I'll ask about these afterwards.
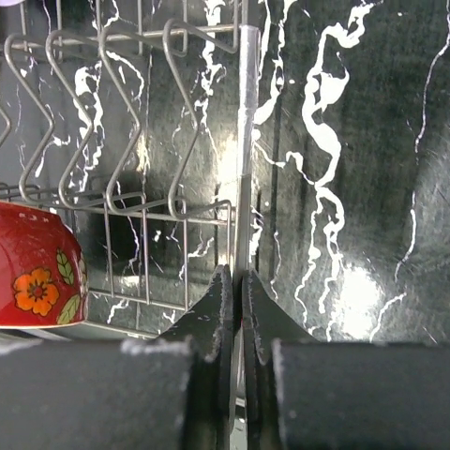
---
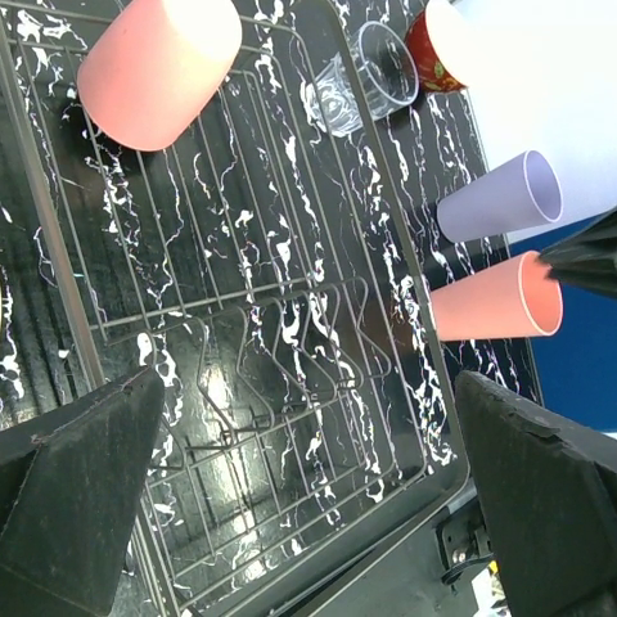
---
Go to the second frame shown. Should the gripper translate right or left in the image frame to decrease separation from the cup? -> Left
